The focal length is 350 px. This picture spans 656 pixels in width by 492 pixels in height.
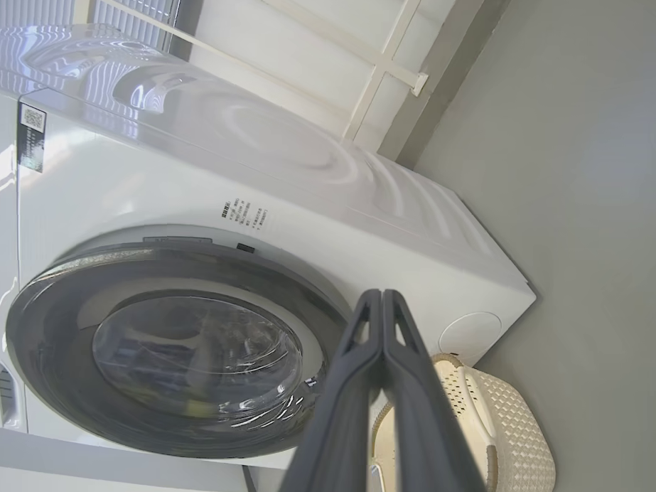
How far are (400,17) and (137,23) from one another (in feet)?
2.48

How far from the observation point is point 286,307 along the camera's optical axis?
42.5 cm

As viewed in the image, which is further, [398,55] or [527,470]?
[398,55]

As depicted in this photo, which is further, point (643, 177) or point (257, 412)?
point (257, 412)

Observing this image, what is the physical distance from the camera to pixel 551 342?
490mm

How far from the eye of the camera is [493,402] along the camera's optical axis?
0.41m

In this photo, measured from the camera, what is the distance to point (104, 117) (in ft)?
1.22

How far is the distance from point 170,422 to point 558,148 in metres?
0.82

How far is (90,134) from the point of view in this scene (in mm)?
356

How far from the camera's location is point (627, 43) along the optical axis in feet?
1.63

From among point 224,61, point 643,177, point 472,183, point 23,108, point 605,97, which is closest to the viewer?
point 23,108

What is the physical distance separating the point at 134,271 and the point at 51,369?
0.21 meters

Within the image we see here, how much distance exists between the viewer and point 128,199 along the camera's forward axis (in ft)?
1.30

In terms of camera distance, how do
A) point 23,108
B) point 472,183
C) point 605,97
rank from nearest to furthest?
point 23,108 < point 605,97 < point 472,183

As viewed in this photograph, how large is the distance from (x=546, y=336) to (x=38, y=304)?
2.192ft

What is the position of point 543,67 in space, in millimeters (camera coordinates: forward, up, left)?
(684, 384, -461)

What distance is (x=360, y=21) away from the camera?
40.56 inches

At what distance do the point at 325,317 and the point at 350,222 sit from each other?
0.12m

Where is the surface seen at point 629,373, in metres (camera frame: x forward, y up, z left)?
(0.373, -0.155, -0.362)

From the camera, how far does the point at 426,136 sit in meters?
1.09

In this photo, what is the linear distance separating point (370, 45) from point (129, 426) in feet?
3.69

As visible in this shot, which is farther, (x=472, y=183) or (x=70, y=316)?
(x=472, y=183)

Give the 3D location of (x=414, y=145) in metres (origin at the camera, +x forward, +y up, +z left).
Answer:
(1.111, 0.329, -0.284)
